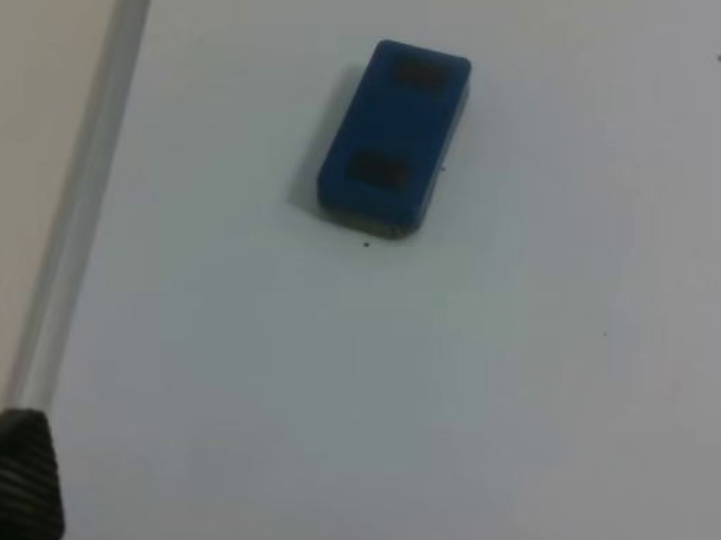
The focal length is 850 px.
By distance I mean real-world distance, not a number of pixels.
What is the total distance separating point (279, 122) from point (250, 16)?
7.8 cm

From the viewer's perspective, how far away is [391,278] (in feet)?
1.38

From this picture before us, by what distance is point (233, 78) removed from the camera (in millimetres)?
479

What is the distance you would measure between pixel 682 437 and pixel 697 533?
4.1cm

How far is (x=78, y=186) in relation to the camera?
44.7cm

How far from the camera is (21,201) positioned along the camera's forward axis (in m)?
0.44

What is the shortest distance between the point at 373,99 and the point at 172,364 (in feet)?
0.56

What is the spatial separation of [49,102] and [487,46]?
0.25 m

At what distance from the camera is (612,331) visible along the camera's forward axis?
406 mm

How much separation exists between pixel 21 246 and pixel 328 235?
155mm

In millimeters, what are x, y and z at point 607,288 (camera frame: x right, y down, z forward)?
(119, 9, 416)

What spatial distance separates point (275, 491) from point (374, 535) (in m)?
0.05

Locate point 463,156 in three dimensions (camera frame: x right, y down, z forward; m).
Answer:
(0.055, -0.060, 0.452)

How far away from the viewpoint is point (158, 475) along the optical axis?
37.6 cm

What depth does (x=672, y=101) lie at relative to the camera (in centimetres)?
46.4

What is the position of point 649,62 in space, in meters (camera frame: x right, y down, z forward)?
(0.159, -0.115, 0.476)

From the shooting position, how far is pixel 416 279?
0.42 meters

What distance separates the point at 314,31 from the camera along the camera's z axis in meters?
0.49
